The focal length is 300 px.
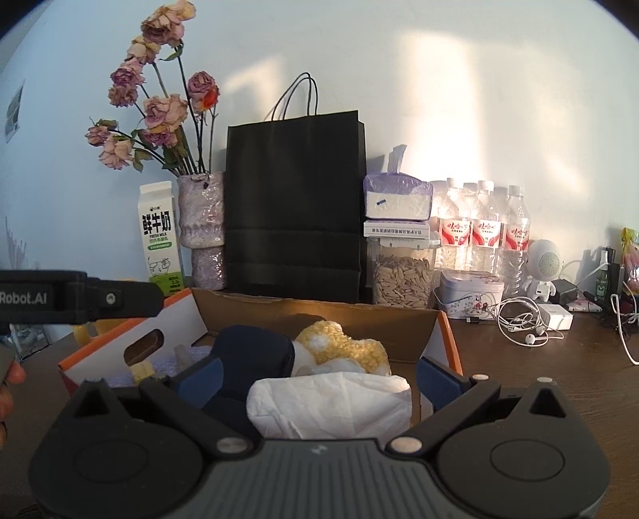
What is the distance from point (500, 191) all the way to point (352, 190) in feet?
0.966

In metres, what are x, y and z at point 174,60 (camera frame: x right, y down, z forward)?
(-0.388, -0.604, 0.541)

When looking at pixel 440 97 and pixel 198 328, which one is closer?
pixel 198 328

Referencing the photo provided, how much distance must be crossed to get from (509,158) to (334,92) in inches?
14.63

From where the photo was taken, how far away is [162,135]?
418 mm

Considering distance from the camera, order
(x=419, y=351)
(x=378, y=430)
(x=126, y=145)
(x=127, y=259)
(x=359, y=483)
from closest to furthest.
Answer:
(x=359, y=483)
(x=378, y=430)
(x=419, y=351)
(x=126, y=145)
(x=127, y=259)

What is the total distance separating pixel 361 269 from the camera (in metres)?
0.492

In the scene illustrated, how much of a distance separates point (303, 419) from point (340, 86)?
584 mm

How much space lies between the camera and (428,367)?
11.6cm

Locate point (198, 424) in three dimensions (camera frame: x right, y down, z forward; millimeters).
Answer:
(-29, 32, 61)

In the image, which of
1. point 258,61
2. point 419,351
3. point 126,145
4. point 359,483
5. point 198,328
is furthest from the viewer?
point 258,61

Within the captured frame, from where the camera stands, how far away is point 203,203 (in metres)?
0.522

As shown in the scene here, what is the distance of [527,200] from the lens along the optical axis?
0.470 metres

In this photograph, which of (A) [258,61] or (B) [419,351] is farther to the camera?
(A) [258,61]

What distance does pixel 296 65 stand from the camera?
49.6cm

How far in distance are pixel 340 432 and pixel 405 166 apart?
381 millimetres

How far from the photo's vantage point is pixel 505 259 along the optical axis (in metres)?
0.482

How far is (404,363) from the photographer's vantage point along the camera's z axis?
334 millimetres

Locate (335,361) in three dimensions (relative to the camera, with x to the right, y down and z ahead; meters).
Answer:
(0.012, 0.061, 0.242)

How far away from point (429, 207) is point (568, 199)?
36.2 centimetres

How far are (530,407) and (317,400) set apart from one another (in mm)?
148

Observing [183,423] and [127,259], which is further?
[127,259]

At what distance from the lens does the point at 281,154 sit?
0.475 metres
